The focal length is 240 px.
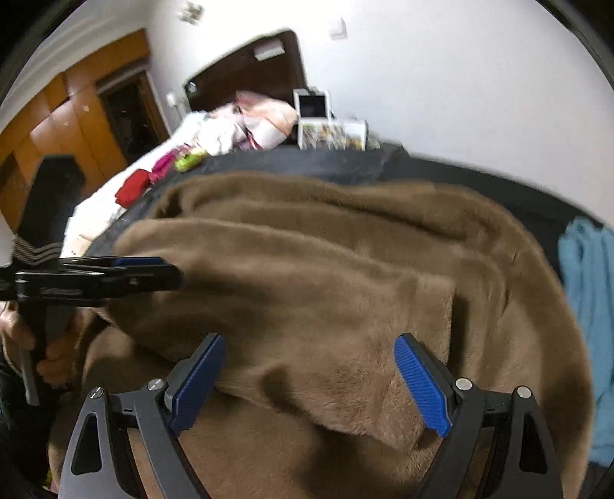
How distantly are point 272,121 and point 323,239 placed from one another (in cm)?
97.1

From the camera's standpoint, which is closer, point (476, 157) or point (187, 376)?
point (187, 376)

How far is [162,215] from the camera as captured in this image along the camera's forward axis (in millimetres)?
289

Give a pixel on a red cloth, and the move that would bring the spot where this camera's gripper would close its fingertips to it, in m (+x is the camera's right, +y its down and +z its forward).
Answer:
(132, 188), offset (-0.957, -0.470, 0.816)

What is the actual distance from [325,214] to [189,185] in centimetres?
20.4

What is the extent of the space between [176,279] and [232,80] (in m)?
1.65

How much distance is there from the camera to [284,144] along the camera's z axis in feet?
3.12

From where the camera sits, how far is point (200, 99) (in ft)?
5.02

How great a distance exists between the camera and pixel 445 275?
0.16m

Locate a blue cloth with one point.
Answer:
(587, 292)

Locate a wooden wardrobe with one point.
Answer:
(77, 115)

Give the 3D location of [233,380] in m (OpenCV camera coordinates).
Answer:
(-0.048, 0.068, 0.128)

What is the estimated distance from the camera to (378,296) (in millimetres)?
151

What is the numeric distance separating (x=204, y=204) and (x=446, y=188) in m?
0.28

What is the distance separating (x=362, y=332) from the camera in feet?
0.46

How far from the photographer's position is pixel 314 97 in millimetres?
744

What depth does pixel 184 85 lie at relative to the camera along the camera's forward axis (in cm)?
155.3

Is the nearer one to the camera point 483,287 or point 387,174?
point 483,287

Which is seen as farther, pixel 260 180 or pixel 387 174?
pixel 387 174

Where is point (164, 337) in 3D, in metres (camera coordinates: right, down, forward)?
(-0.119, 0.055, 0.160)
